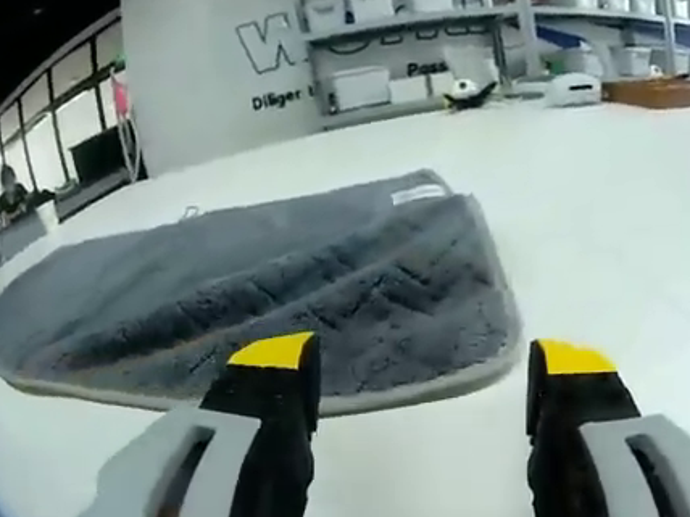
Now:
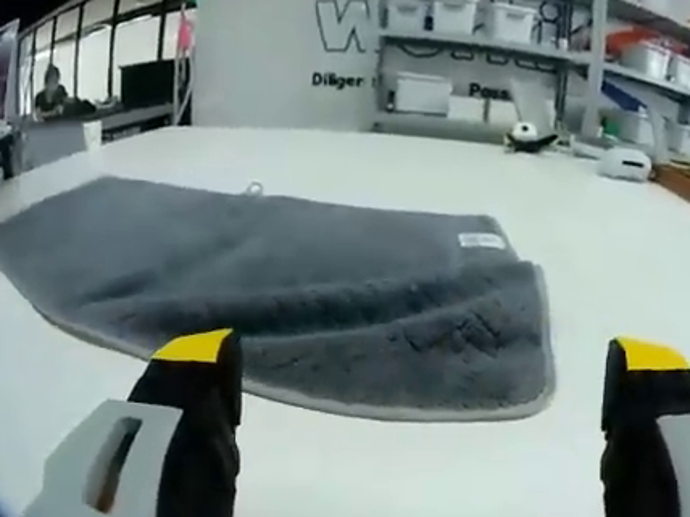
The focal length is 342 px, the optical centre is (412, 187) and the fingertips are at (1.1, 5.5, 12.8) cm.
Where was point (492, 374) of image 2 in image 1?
[429, 335]
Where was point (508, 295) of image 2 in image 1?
[436, 234]
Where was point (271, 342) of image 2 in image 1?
[182, 349]
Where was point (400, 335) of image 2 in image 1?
[307, 311]
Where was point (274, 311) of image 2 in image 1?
[182, 317]
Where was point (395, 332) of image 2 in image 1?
[301, 308]
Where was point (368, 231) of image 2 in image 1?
[295, 217]
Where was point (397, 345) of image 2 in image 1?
[305, 323]
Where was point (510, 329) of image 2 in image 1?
[442, 271]
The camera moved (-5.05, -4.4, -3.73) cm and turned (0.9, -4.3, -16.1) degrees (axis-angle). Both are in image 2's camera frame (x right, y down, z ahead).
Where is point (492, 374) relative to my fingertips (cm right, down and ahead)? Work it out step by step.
In image 1: (429, 335)
Lens distortion: too large to triangulate
Depth ≈ 18.6 cm
Right of the camera ≈ 5.0 cm
Down from the camera ≈ 11.6 cm
From the fingertips = (right, down, depth) − fingertips = (5.0, 11.6, 18.6) − (1.1, 5.5, 12.8) = (3.9, 6.1, 5.8) cm
Would the fingertips close on that exact spot? no
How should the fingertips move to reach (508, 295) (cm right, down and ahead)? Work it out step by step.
In image 1: (436, 234)
Lens distortion: too large to triangulate
Depth ≈ 23.4 cm
Right of the camera ≈ 7.1 cm
Down from the camera ≈ 7.9 cm
From the fingertips = (right, down, depth) − fingertips = (7.1, 7.9, 23.4) − (1.1, 5.5, 12.8) = (6.0, 2.4, 10.6) cm
Would the fingertips close on that exact spot? no
